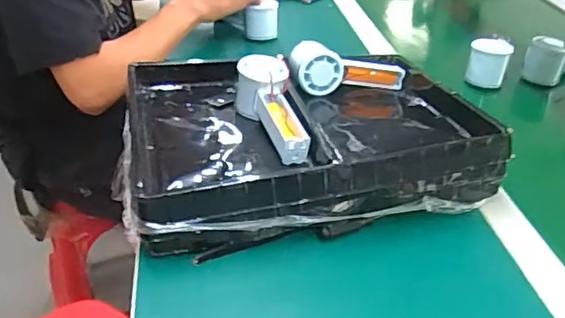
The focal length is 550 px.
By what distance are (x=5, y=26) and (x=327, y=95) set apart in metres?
0.457

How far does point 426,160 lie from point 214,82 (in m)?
0.301

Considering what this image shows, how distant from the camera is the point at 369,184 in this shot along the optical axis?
0.523 meters

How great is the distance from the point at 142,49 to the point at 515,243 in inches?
22.58

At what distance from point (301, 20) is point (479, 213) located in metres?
0.680

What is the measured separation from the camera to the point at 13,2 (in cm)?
73.8

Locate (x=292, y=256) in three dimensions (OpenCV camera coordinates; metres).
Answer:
(0.009, 0.091, 0.518)

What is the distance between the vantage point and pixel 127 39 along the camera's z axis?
82.8 centimetres

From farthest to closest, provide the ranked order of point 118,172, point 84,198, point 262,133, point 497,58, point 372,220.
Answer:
point 84,198, point 497,58, point 118,172, point 262,133, point 372,220

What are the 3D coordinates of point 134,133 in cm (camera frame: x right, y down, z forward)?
(-16.5, -2.9, 62.0)

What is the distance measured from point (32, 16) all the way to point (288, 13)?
0.543m

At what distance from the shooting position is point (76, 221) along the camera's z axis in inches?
41.30

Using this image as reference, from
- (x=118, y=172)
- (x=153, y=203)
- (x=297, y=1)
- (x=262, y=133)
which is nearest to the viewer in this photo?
(x=153, y=203)

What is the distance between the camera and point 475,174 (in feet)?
1.794

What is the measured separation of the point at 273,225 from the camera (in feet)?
1.700

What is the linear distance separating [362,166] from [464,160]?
0.346 ft

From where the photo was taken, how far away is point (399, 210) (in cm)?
55.4

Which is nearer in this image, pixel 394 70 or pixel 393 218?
pixel 393 218

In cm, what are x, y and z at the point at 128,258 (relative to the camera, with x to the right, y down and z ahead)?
(-40.3, 26.0, 145.3)

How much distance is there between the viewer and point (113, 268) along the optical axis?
1466 millimetres

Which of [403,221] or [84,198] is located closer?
[403,221]

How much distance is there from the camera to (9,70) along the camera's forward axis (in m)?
0.811

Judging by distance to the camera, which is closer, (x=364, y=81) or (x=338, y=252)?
(x=338, y=252)
